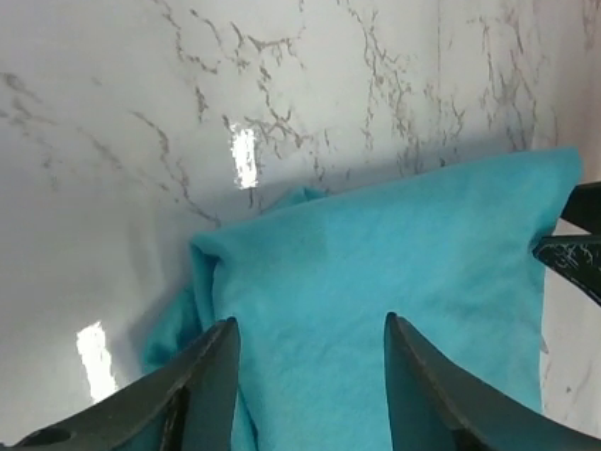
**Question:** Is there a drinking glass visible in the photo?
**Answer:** No, there is no drinking glass visible in the photo.

**Question:** Relative to the camera, is the folded teal-blue cloth t-shirt at x=421, y=282 nearer than the spot at x=573, y=290?
**Answer:** yes

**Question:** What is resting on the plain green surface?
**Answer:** The surface is white with grey marble-like veins; a cloth rests on it.

**Question:** i need the depth for the white marble-patterned table at x=37, y=126
(in m)
**Answer:** 0.134

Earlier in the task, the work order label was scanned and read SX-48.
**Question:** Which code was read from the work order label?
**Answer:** SX-48

**Question:** dist the folded teal-blue cloth t-shirt at x=421, y=282 to the spot at x=41, y=84 in m?
**Answer:** 0.154

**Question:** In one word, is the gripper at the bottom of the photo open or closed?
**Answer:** Open

